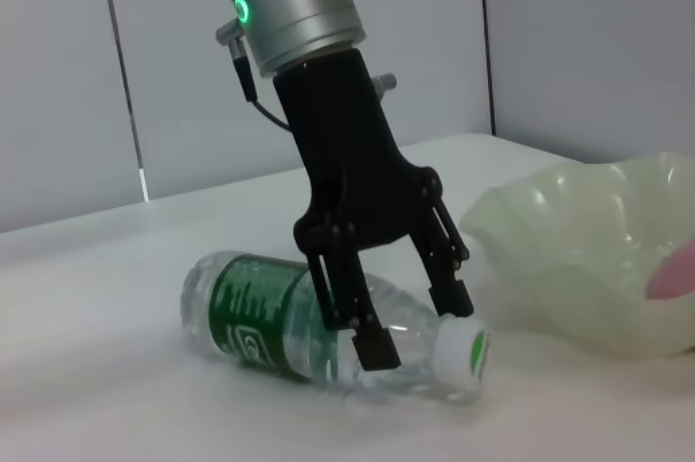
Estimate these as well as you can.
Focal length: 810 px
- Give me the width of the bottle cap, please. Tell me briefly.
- Around 0.025 metres, I'd say.
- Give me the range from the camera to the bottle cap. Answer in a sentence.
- The camera is 0.383 metres from the bottle cap.
